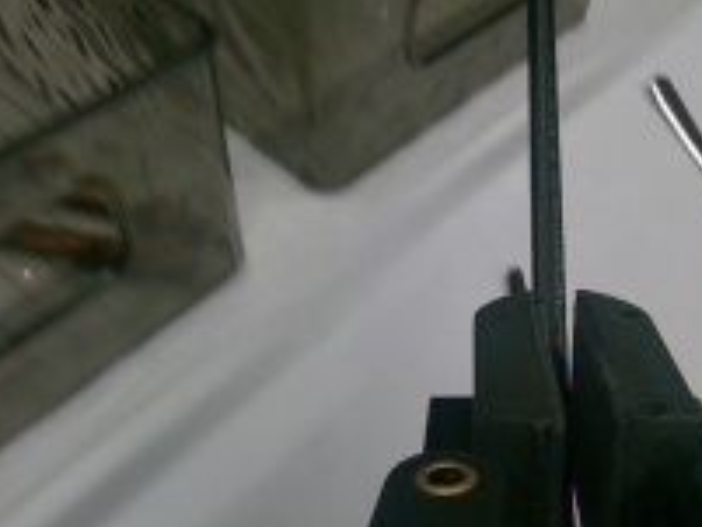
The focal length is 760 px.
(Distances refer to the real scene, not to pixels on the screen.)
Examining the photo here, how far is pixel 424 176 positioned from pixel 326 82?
5.4 centimetres

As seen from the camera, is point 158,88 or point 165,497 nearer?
point 158,88

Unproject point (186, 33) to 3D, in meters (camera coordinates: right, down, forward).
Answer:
(-0.034, -0.050, 0.176)

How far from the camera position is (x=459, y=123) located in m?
0.27

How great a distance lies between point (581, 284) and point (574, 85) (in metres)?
0.09

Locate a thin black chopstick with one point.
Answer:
(546, 134)

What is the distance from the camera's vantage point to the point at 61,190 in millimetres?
159

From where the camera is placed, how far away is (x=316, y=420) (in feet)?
0.65

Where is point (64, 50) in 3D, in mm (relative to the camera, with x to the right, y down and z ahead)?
(-78, -59, 232)

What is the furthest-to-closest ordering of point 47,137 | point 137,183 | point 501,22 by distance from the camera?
point 501,22 > point 137,183 > point 47,137

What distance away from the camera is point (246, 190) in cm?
24.7

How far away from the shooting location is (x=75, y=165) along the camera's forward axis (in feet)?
0.52

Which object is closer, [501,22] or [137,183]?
[137,183]

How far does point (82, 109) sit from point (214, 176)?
44 mm

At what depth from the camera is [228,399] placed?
0.664 ft

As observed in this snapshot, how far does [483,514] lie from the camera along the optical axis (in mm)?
63

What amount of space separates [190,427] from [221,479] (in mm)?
17

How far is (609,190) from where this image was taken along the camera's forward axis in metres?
0.25
